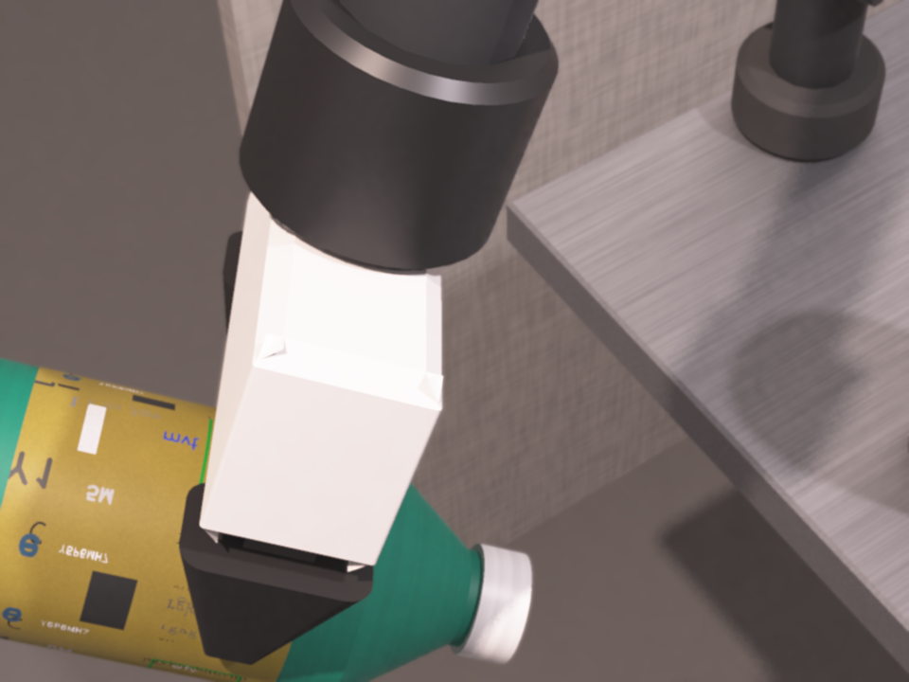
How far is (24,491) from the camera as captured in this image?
40.1cm

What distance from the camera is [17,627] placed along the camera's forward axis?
41.4 centimetres

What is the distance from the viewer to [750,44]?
799mm

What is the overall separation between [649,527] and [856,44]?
917 millimetres

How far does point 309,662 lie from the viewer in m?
0.422

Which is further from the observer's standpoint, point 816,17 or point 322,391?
point 816,17

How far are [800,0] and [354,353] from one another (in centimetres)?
47.1

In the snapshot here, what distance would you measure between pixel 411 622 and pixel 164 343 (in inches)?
54.72

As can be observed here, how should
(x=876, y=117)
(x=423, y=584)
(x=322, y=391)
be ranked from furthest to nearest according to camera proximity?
(x=876, y=117) → (x=423, y=584) → (x=322, y=391)

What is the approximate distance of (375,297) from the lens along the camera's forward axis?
34.9cm

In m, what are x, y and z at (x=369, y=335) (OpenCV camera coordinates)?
(-0.017, -0.001, 0.339)

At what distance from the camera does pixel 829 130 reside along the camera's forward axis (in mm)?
780

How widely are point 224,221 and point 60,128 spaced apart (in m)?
0.254

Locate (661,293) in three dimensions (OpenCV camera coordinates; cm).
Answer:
(9.1, -2.1, 75.4)

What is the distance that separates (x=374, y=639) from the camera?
1.391ft

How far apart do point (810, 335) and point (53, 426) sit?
41.2cm

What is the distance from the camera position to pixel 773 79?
0.784 m

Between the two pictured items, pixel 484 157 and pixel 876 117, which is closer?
pixel 484 157

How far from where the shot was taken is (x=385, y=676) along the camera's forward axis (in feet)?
5.065

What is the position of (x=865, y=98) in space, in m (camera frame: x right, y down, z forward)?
(0.187, -0.110, 0.778)

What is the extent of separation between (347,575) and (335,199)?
85 millimetres

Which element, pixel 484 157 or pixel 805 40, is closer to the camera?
pixel 484 157

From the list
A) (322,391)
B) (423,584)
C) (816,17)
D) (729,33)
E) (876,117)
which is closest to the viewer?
(322,391)
